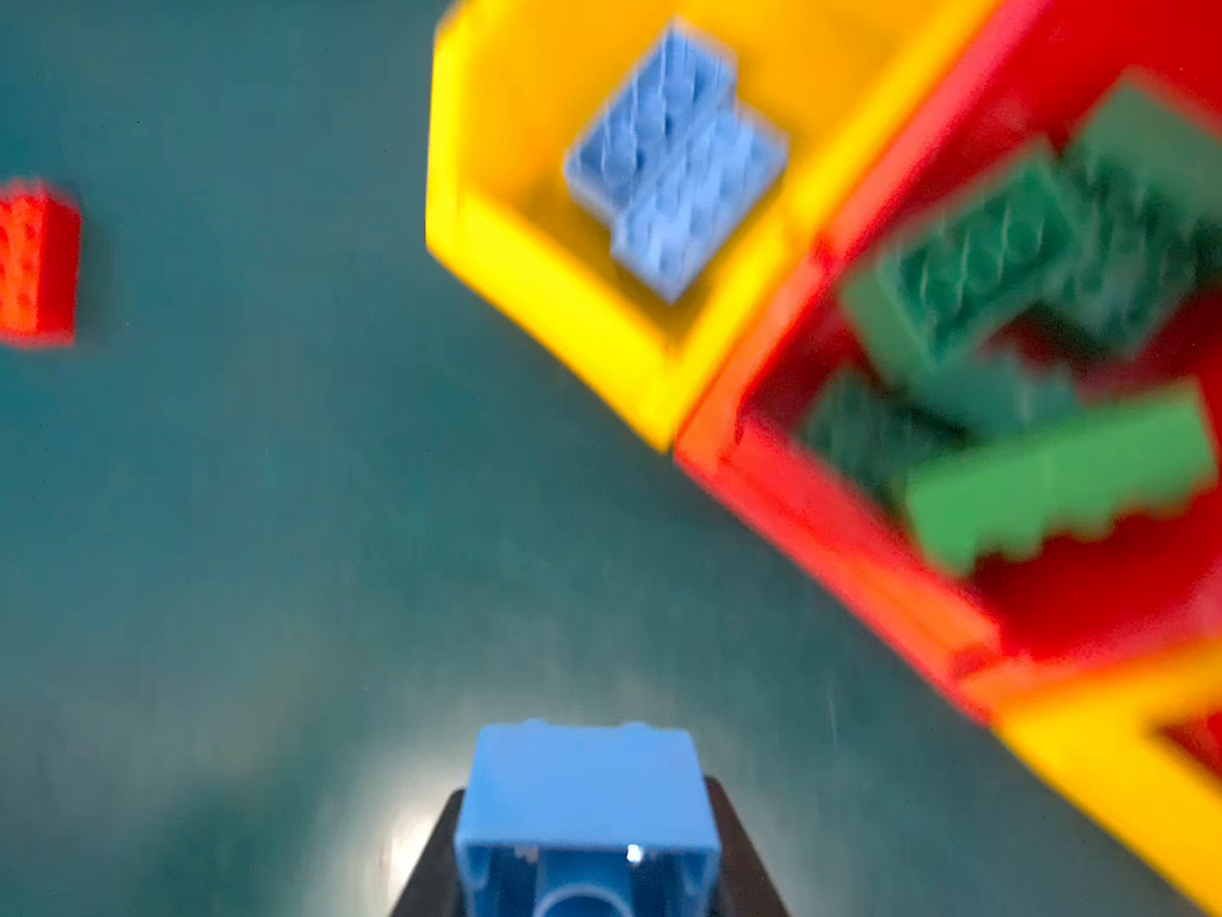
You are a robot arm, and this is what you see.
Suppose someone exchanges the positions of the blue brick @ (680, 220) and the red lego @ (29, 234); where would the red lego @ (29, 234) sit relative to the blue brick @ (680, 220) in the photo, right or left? right
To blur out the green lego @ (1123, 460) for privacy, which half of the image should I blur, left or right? right
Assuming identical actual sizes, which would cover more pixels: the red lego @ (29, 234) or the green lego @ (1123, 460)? the green lego
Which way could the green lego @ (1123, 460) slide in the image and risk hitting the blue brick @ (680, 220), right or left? left
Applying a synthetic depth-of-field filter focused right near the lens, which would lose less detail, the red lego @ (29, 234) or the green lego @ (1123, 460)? the green lego
